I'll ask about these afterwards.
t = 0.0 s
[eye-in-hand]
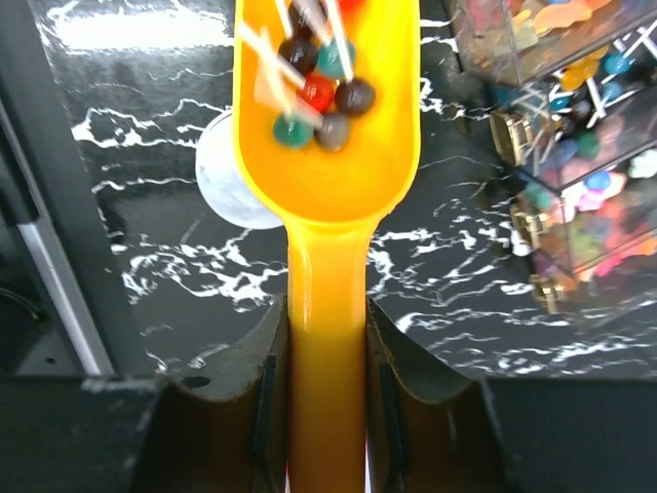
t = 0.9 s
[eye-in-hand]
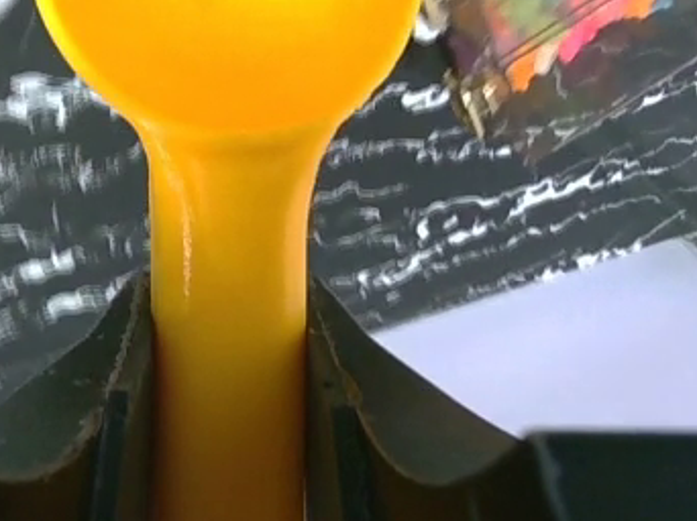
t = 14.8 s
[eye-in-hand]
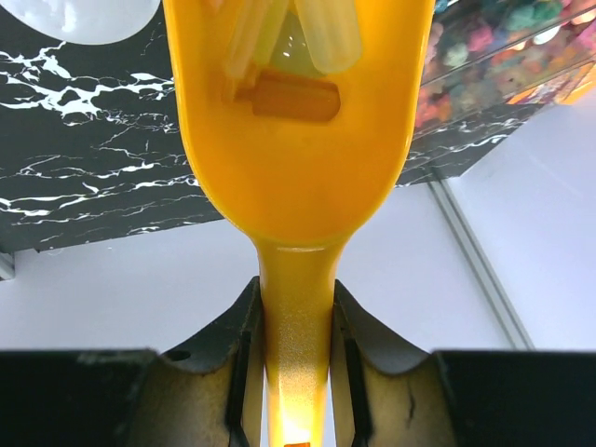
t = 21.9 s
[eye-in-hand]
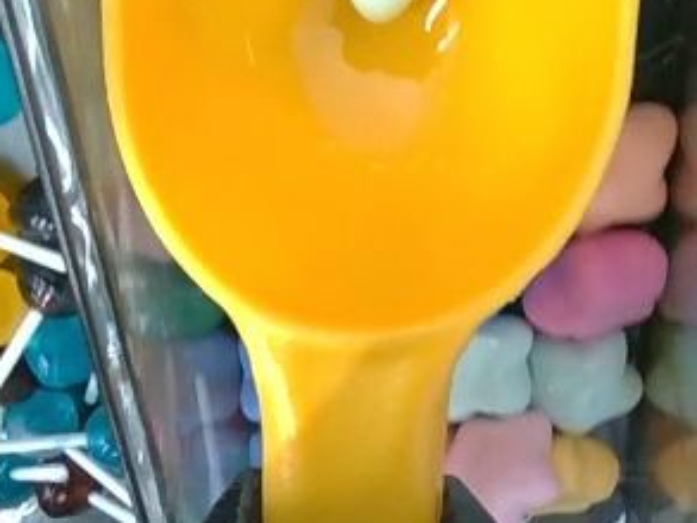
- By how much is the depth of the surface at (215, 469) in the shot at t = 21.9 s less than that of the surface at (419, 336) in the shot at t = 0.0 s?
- 233 millimetres.
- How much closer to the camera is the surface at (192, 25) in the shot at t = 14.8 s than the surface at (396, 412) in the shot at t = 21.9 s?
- 20 millimetres.
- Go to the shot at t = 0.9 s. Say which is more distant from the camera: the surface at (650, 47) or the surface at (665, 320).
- The surface at (665, 320).
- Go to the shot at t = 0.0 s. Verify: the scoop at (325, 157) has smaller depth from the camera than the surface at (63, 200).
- Yes.
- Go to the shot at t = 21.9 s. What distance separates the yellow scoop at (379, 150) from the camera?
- ~106 millimetres.
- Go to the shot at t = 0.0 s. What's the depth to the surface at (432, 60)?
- ~266 millimetres.
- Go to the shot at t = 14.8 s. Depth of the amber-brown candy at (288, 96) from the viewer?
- ~91 millimetres.
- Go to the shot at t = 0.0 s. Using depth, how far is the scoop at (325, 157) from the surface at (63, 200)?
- ~223 millimetres.
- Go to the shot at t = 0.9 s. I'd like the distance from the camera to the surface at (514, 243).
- ~589 millimetres.
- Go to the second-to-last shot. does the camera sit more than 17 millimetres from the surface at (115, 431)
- Yes.
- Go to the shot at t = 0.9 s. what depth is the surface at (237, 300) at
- ~110 millimetres.
